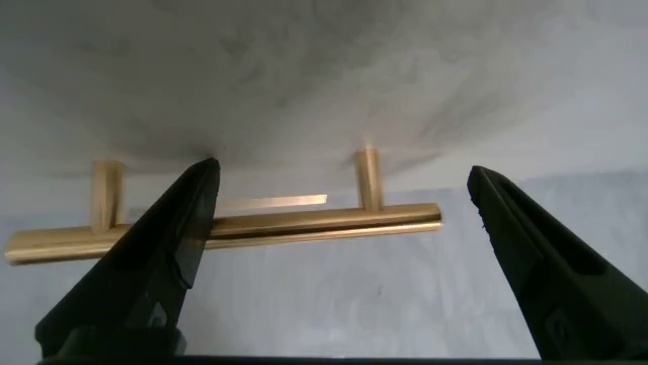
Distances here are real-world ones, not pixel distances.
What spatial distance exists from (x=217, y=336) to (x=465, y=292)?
38.4cm

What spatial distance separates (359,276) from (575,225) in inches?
16.04

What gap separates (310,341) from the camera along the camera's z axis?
48.3 cm

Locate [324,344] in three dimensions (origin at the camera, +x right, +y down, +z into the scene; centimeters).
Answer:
(0.3, 23.9, 48.6)

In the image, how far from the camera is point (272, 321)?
478 millimetres

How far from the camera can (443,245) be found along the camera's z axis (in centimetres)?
53.5

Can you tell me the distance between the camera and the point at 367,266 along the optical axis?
51.0cm

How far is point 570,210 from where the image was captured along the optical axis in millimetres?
589

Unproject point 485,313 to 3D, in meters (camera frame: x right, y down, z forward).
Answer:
(0.262, 0.213, 0.530)

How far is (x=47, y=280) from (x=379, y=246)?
1.523 feet

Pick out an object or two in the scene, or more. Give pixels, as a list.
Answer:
- handle bar [284,225]

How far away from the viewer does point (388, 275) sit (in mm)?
513

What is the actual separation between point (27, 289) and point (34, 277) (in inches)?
0.66

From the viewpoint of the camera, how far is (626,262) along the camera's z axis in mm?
595

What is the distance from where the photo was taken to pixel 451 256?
53.4 centimetres
